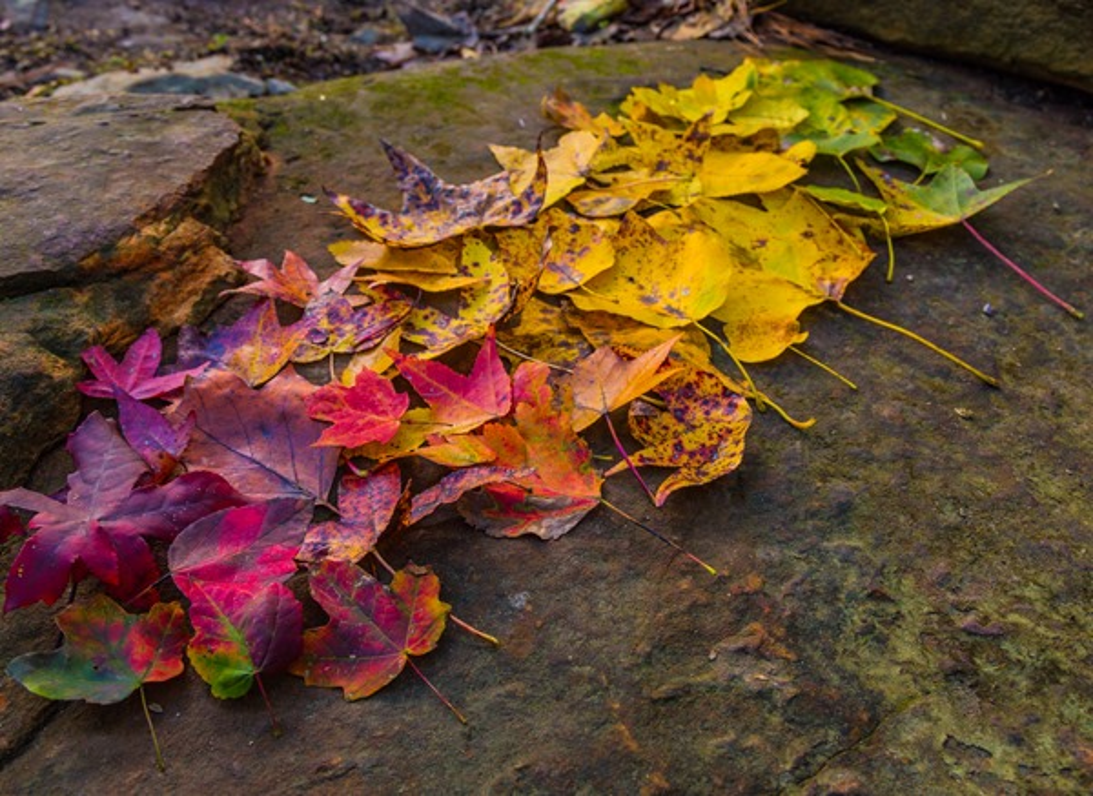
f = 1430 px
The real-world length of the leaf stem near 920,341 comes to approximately 8.7 centimetres.
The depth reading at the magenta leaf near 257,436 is 63.1 centimetres.
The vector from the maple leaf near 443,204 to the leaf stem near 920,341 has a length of 25.2 centimetres.
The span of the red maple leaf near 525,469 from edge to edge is 6.9 centimetres.
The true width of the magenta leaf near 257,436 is 7.5 centimetres.
